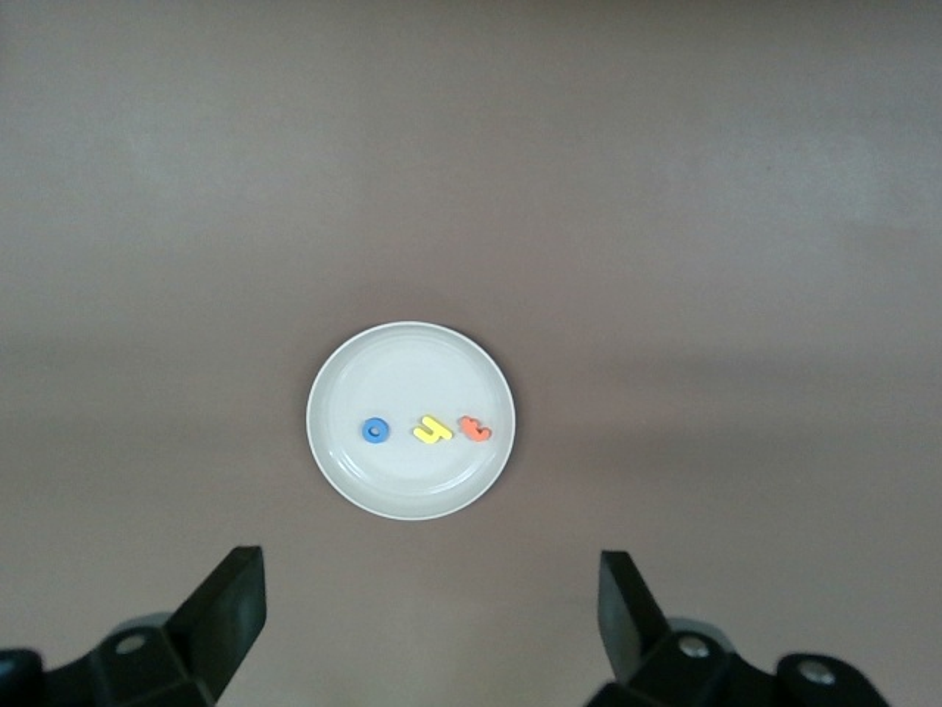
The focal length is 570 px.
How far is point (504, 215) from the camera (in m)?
0.530
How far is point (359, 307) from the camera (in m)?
0.545
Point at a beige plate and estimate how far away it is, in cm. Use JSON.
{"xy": [412, 419], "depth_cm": 56.3}
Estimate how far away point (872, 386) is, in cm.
56.8
